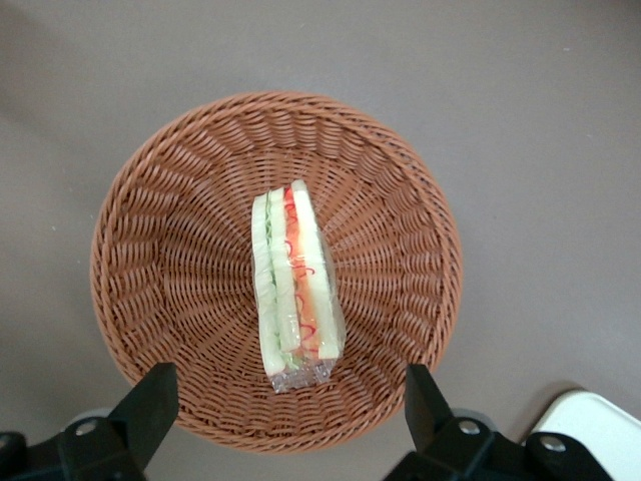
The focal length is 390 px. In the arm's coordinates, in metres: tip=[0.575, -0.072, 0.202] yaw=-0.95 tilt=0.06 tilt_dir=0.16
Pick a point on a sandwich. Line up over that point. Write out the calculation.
Sandwich: at (294, 285)
Spot straight below the gripper: (299, 313)
Offset right in the picture ≈ -0.003 m
Offset up in the picture ≈ 0.016 m
Picture right, in the arm's axes = (cos(yaw), sin(yaw)) = (cos(-0.95), sin(-0.95)) = (0.582, -0.813)
Picture up, in the arm's axes = (-sin(yaw), cos(yaw)) = (0.813, 0.582)
Move = offset right · picture right + offset up · picture up = -0.003 · (0.582, -0.813) + 0.016 · (0.813, 0.582) = (0.011, 0.012) m
New position = tip + move = (0.575, -0.072) + (0.011, 0.012) = (0.586, -0.060) m
Length of the move = √(0.011² + 0.012²) = 0.016 m
Lined up before moving (within 0.02 m)? 0.016 < 0.02, so yes
